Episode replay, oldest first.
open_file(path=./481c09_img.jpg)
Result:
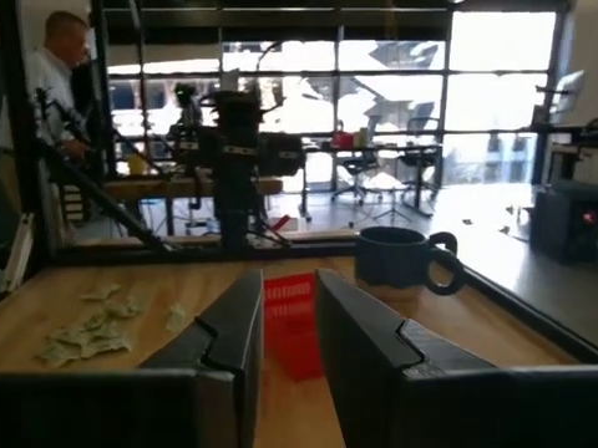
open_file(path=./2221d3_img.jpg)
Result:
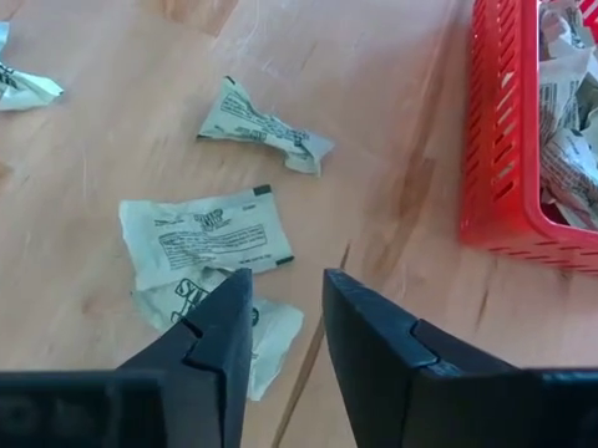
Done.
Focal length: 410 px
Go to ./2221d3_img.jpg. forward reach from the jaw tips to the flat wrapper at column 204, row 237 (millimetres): 41
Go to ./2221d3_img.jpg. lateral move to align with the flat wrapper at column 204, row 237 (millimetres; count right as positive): -30
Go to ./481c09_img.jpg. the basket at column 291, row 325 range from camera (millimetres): 508
